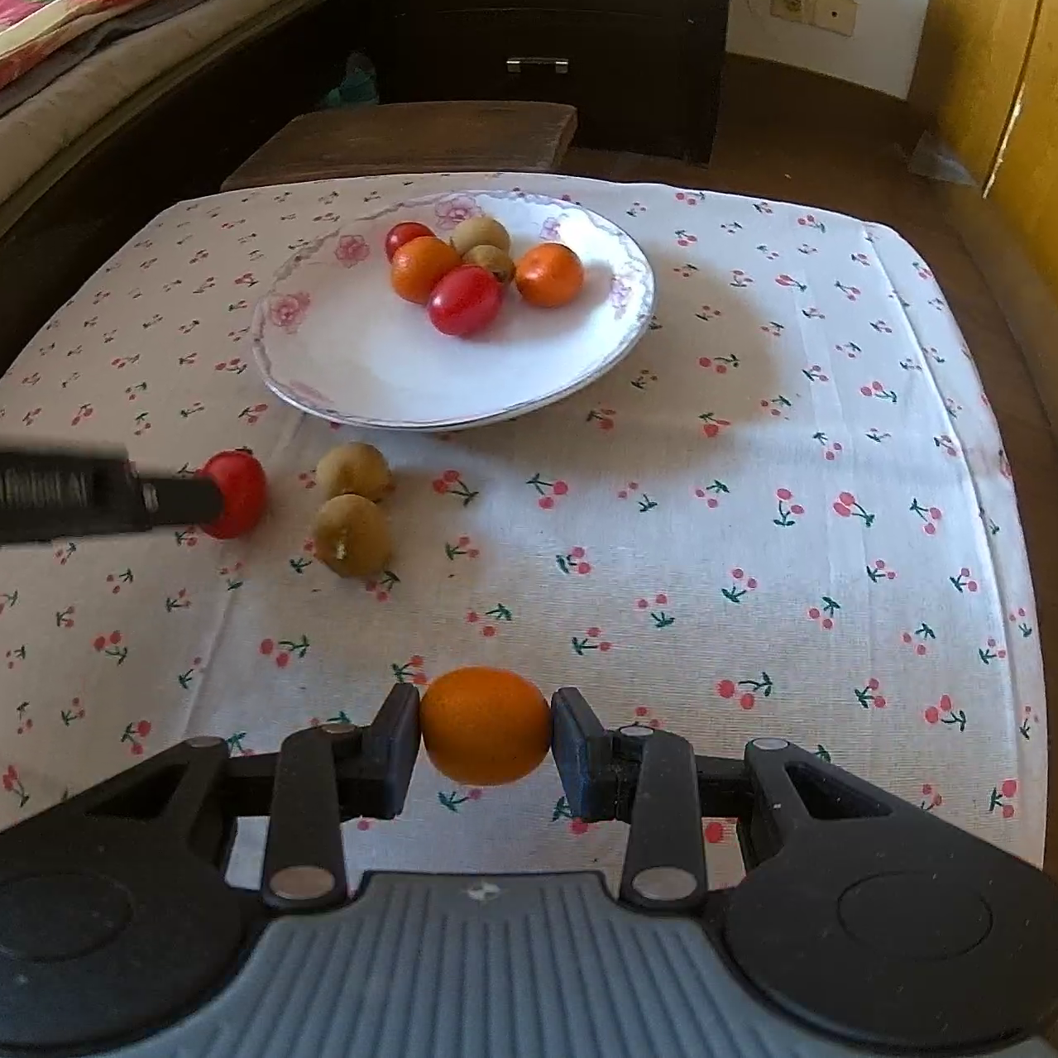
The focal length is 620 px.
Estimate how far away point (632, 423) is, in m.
0.247
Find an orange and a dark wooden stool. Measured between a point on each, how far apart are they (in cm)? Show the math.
Orange: at (485, 724), depth ~ 12.8 cm
Dark wooden stool: at (409, 140), depth ~ 41.5 cm
Difference across the image ~ 37.9 cm
Depth difference = 41.5 - 12.8 = 28.7 cm
Straight-line distance = sqrt(difference across the image**2 + depth difference**2) = sqrt(37.9**2 + 28.7**2) = 47.5 cm
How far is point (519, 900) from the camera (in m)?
0.055
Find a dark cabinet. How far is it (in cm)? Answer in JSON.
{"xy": [543, 66], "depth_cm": 71.0}
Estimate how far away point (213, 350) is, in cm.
30.2
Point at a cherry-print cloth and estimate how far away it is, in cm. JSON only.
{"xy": [725, 519], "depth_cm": 22.1}
